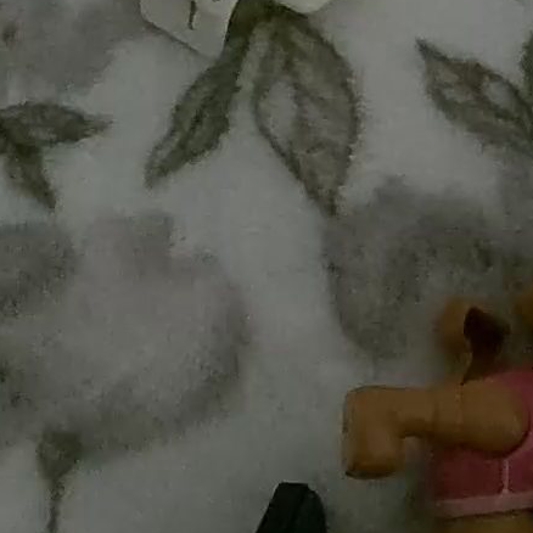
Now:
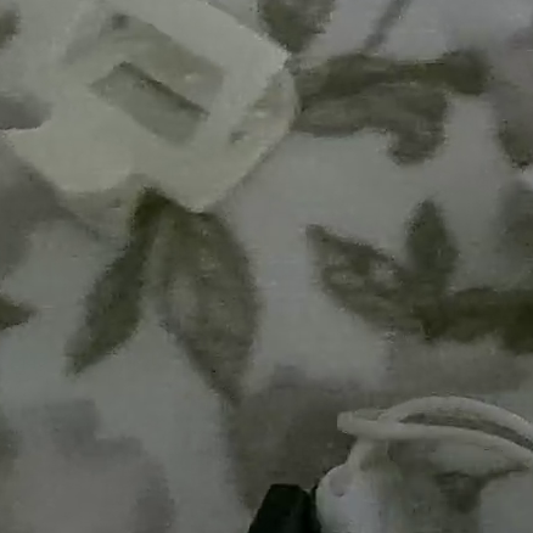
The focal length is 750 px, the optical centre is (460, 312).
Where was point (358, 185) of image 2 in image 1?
[468, 8]
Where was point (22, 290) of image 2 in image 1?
[98, 102]
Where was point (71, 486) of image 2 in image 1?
[135, 307]
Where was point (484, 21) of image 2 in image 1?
out of view
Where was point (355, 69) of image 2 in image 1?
out of view
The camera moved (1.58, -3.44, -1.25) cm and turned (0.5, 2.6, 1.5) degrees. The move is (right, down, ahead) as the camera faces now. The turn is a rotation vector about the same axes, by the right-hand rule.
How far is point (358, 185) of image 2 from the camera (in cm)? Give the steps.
Match in image 1: (468, 8)
Lens distortion: too large to triangulate
Depth by eye ~ 16.0 cm
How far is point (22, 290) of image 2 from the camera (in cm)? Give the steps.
Match in image 1: (98, 102)
Lens distortion: too large to triangulate
Depth by eye ~ 14.4 cm
